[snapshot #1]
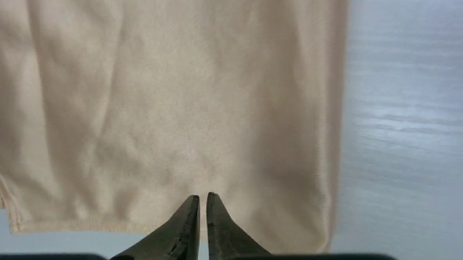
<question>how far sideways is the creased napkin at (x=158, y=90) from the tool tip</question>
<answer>Left by 25 mm</answer>
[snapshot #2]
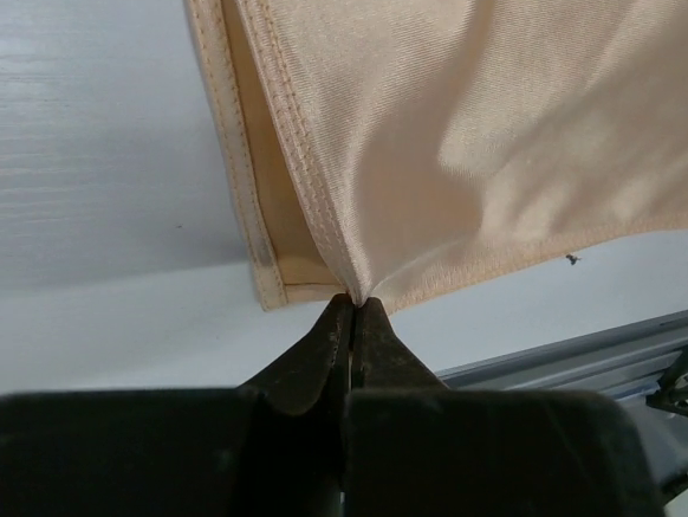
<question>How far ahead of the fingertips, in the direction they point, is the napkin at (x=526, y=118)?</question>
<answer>About 49 mm</answer>
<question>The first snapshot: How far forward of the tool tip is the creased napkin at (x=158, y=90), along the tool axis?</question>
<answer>About 59 mm</answer>
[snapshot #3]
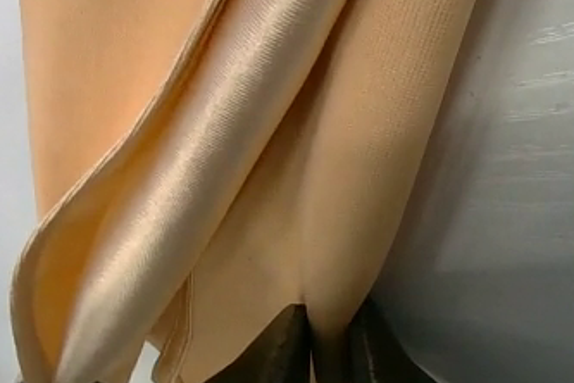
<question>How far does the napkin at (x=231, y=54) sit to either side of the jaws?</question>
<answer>Left by 15 mm</answer>
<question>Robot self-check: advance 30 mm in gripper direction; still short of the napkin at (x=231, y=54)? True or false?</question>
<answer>False</answer>
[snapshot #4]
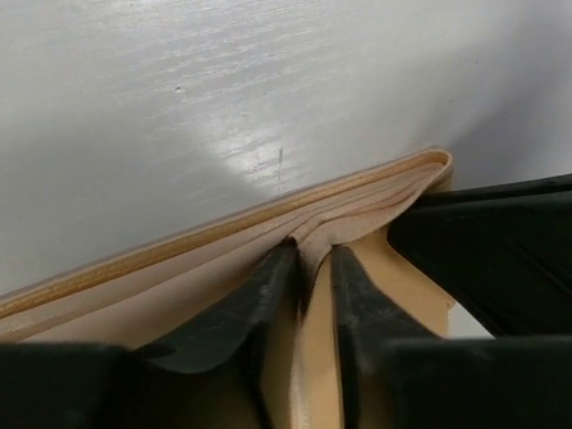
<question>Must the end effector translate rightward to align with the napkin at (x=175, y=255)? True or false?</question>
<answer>False</answer>
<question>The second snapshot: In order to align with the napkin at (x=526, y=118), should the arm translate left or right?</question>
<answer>Right</answer>
